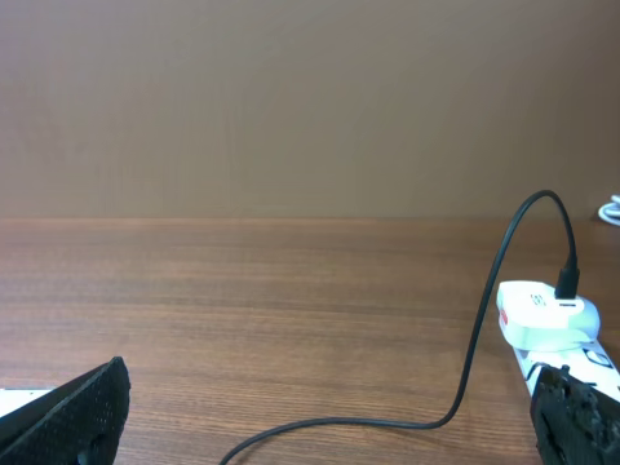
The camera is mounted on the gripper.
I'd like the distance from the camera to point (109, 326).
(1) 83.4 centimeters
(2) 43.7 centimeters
2
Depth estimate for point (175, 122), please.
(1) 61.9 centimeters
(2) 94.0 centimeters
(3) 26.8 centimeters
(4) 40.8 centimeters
1
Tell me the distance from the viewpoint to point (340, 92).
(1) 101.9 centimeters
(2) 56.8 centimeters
2
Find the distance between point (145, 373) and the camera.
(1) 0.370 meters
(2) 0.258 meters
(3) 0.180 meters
1
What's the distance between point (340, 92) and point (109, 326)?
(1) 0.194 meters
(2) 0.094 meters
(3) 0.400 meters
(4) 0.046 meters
3
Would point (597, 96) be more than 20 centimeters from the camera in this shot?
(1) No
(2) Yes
2
